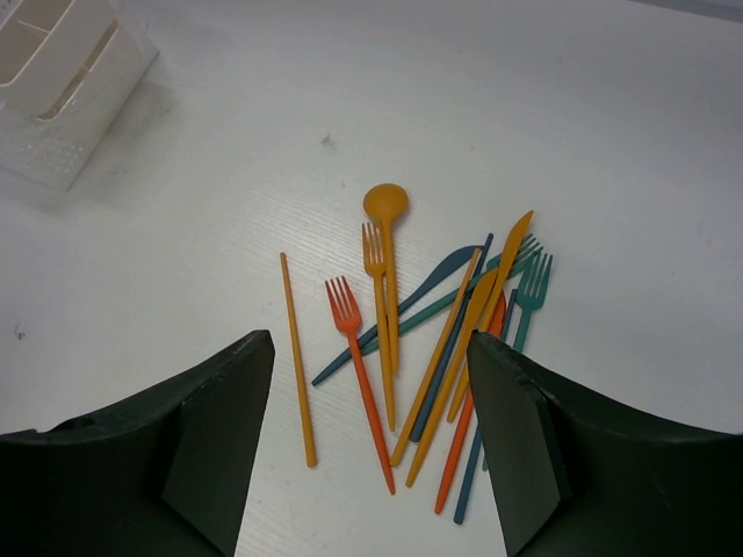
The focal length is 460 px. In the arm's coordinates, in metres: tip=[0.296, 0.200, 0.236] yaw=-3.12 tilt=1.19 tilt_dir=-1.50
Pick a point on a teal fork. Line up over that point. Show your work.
Teal fork: at (532, 290)
Spot straight below the gripper: (412, 396)
Gap right in the picture: about 0.102 m
Gap up in the picture: about 0.083 m
Picture right, in the arm's axes = (cos(yaw), sin(yaw)) = (cos(-3.12), sin(-3.12)) = (-1.000, -0.022)
Picture up, in the arm's axes = (-sin(yaw), cos(yaw)) = (0.022, -1.000)
Move = gap right * picture right + gap up * picture up = 0.102 * (-1.000, -0.022) + 0.083 * (0.022, -1.000) = (-0.100, -0.085) m
New position = tip + move = (0.296, 0.200) + (-0.100, -0.085) = (0.196, 0.115) m
Distance to move = sqrt((-0.100)^2 + (-0.085)^2) = 0.131 m
Lined up already (within 0.02 m)? 0.131 >= 0.02, so no
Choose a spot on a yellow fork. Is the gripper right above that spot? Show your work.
Yellow fork: at (377, 302)
Spot straight below the gripper: (412, 396)
Gap right in the picture: about -0.026 m
Gap up in the picture: about 0.078 m
Picture right, in the arm's axes = (cos(yaw), sin(yaw)) = (cos(-3.12), sin(-3.12)) = (-1.000, -0.022)
Picture up, in the arm's axes = (-sin(yaw), cos(yaw)) = (0.022, -1.000)
Move = gap right * picture right + gap up * picture up = -0.026 * (-1.000, -0.022) + 0.078 * (0.022, -1.000) = (0.028, -0.077) m
New position = tip + move = (0.296, 0.200) + (0.028, -0.077) = (0.324, 0.123) m
Distance to move = sqrt(0.028^2 + (-0.077)^2) = 0.082 m
Lined up (within 0.02 m)? 0.082 >= 0.02, so no
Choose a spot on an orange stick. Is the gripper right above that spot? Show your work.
Orange stick: at (296, 360)
Spot straight below the gripper: (412, 396)
Gap right in the picture: about -0.097 m
Gap up in the picture: about 0.031 m
Picture right, in the arm's axes = (cos(yaw), sin(yaw)) = (cos(-3.12), sin(-3.12)) = (-1.000, -0.022)
Picture up, in the arm's axes = (-sin(yaw), cos(yaw)) = (0.022, -1.000)
Move = gap right * picture right + gap up * picture up = -0.097 * (-1.000, -0.022) + 0.031 * (0.022, -1.000) = (0.098, -0.029) m
New position = tip + move = (0.296, 0.200) + (0.098, -0.029) = (0.394, 0.171) m
Distance to move = sqrt(0.098^2 + (-0.029)^2) = 0.102 m
Lined up (within 0.02 m)? 0.102 >= 0.02, so no
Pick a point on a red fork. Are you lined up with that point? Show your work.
Red fork: at (360, 383)
Spot straight below the gripper: (412, 396)
Gap right in the picture: about -0.041 m
Gap up in the picture: about 0.010 m
Picture right, in the arm's axes = (cos(yaw), sin(yaw)) = (cos(-3.12), sin(-3.12)) = (-1.000, -0.022)
Picture up, in the arm's axes = (-sin(yaw), cos(yaw)) = (0.022, -1.000)
Move = gap right * picture right + gap up * picture up = -0.041 * (-1.000, -0.022) + 0.010 * (0.022, -1.000) = (0.041, -0.009) m
New position = tip + move = (0.296, 0.200) + (0.041, -0.009) = (0.337, 0.191) m
Distance to move = sqrt(0.041^2 + (-0.009)^2) = 0.042 m
Lined up (within 0.02 m)? 0.042 >= 0.02, so no
